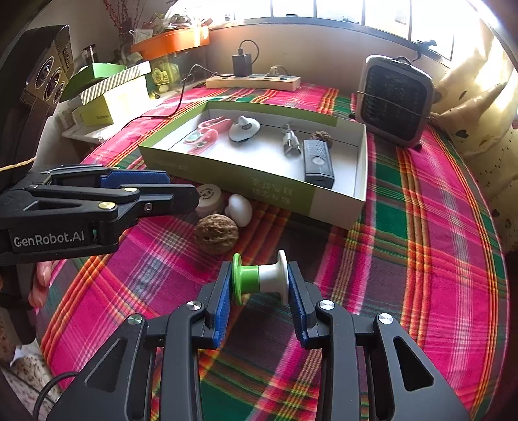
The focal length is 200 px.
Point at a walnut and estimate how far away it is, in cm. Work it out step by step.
Position in the image: (216, 234)
Edge pixels: (194, 234), (238, 234)
Apparent size = 238 − 194 = 44 px
True size ≈ 3.0 cm
Distance = focal length × true size / apparent size = 200 × 3.0 / 44 = 13.6 cm
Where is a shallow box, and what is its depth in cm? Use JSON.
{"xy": [270, 177], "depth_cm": 14.5}
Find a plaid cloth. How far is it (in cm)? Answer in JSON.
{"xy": [420, 256], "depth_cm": 13.1}
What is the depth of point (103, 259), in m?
0.144
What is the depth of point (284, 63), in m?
0.479
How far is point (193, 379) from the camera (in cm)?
4.3
